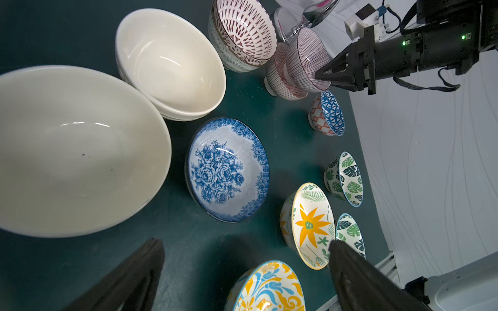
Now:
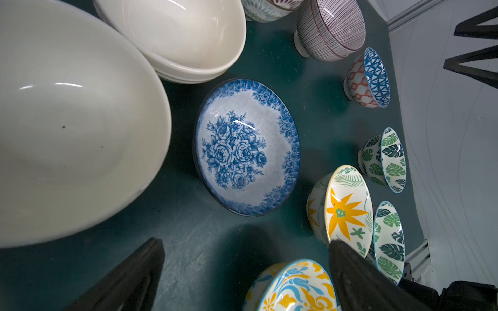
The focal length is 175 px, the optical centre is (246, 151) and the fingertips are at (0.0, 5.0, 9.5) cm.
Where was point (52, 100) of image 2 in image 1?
[75, 134]
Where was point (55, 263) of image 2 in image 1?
[66, 267]
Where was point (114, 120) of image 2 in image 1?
[122, 148]
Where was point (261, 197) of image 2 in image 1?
[239, 209]
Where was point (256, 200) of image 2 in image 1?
[235, 211]
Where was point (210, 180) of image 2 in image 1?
[198, 196]
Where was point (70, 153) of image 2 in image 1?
[86, 174]
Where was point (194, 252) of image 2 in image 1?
[182, 260]
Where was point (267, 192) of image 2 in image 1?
[243, 205]
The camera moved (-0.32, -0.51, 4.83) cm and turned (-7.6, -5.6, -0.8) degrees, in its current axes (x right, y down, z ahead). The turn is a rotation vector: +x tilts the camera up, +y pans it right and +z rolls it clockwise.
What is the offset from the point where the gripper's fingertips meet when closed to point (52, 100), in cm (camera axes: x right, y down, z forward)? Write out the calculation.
Match in image 1: (75, 134)
Lens distortion: small
With the camera's turn undone = (75, 134) rotated by (7.6, 5.6, 0.8) degrees = (103, 110)
Shift in x = 103 - 52 = 51 px
Pixels from centre = 103 - 246 = -143 px
Depth = (focal length · move right - pixels from centre · move ahead) / shift = (175 · (-0.32) - (-143) · 4.83) / 51 = (-56 - (-690.69)) / 51 = 634.69 / 51 = 12.4 cm
Right of the camera ≈ -13.9 cm
Down from the camera ≈ -3.5 cm
Offset = (right, down, depth) - fingertips = (-13.9, -3.5, 12.4) - (0.0, 5.0, 9.5) = (-13.9, -8.5, 2.9) cm
Between the fingers? no
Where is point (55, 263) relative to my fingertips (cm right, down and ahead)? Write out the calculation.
Match in image 1: (66, 267)
Lens distortion: small
With the camera's turn undone = (66, 267) rotated by (7.6, 5.6, 0.8) degrees = (107, 226)
Shift in x = 107 - 55 = 52 px
Pixels from centre = 107 - 246 = -139 px
Depth = (focal length · move right - pixels from centre · move ahead) / shift = (175 · (-0.32) - (-139) · 4.83) / 52 = (-56 - (-671.37)) / 52 = 615.37 / 52 = 11.8 cm
Right of the camera ≈ -13.0 cm
Down from the camera ≈ 7.1 cm
Offset = (right, down, depth) - fingertips = (-13.0, 7.1, 11.8) - (0.0, 5.0, 9.5) = (-13.0, 2.1, 2.3) cm
Between the fingers? no
